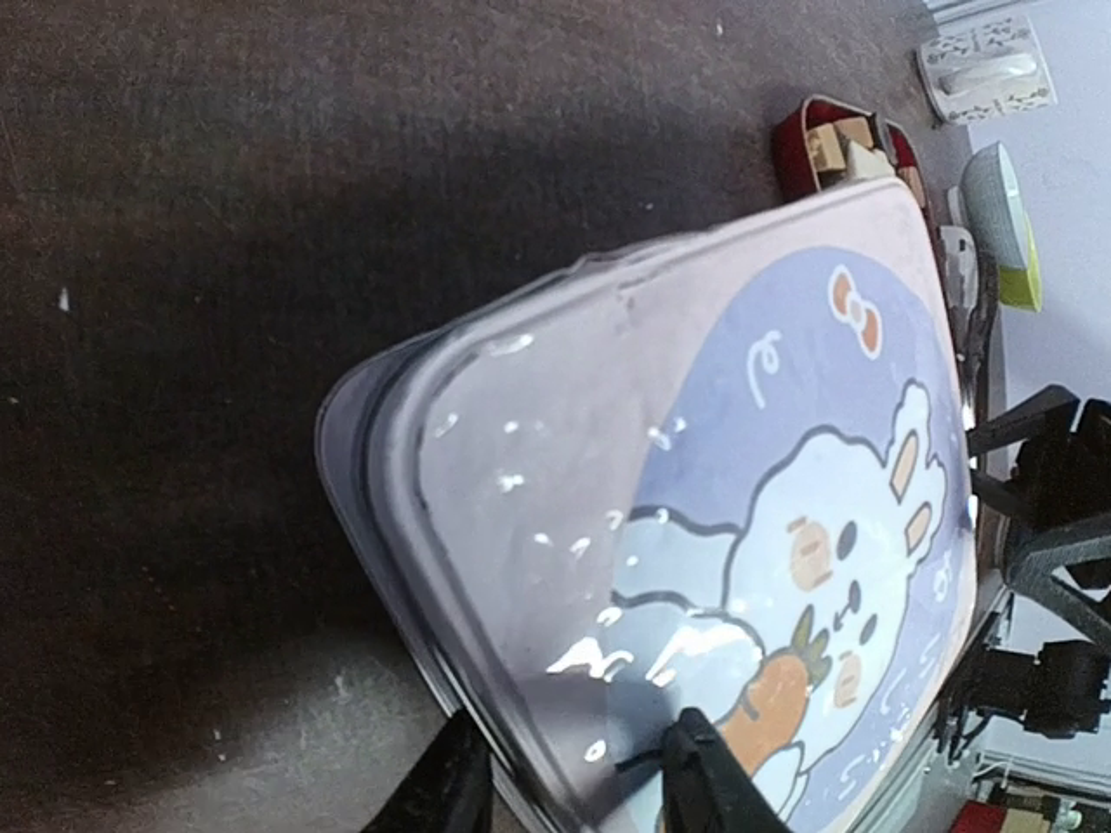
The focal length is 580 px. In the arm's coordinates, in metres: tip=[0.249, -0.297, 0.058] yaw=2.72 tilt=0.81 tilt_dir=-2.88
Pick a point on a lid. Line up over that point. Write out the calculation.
Lid: pixel (672, 478)
Where the gripper would land: (577, 736)
Error right in the picture ≈ 0.009 m
Error up in the picture ≈ 0.046 m
Picture right, in the arm's axes = (cos(yaw), sin(yaw)) = (cos(2.72), sin(2.72)) = (-0.912, 0.409)
Picture up, in the arm's axes = (-sin(yaw), cos(yaw)) = (-0.409, -0.912)
Move = error right × picture right + error up × picture up = 0.009 × (-0.912, 0.409) + 0.046 × (-0.409, -0.912) = (-0.027, -0.038) m
Goal = tip + move = (0.249, -0.297) + (-0.027, -0.038) = (0.222, -0.335) m
Distance to move = √((-0.027)² + (-0.038)²) = 0.047 m
Lined up before the move (within 0.02 m)? 0.047 ≥ 0.02, so no
